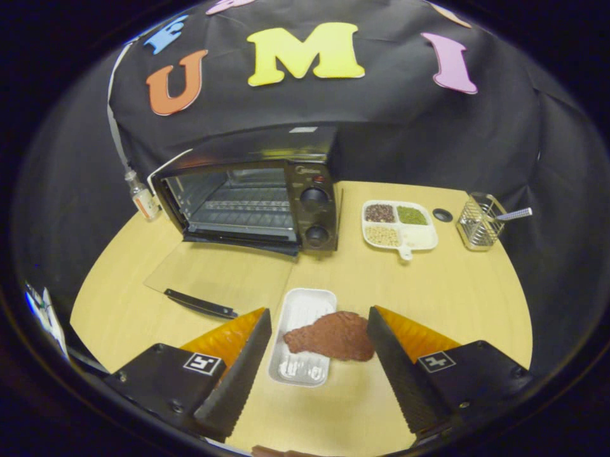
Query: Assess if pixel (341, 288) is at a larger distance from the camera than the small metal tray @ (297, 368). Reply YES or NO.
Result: YES
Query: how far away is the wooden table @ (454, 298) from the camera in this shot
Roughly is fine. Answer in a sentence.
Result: The wooden table @ (454, 298) has a depth from the camera of 0.26 m.
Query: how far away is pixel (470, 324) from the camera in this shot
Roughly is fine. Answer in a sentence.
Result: Seen from the camera, pixel (470, 324) lies at a depth of 0.21 m.
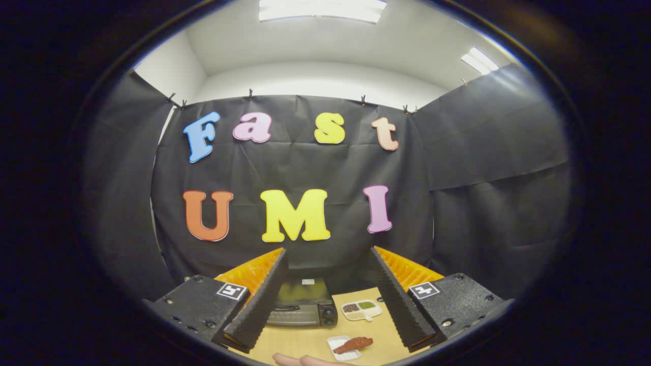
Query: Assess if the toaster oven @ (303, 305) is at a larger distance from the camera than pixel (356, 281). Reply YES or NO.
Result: NO
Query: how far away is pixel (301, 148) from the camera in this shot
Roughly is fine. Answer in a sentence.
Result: Pixel (301, 148) has a depth from the camera of 0.89 m.
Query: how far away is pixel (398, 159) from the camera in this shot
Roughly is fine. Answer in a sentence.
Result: Seen from the camera, pixel (398, 159) lies at a depth of 1.00 m.
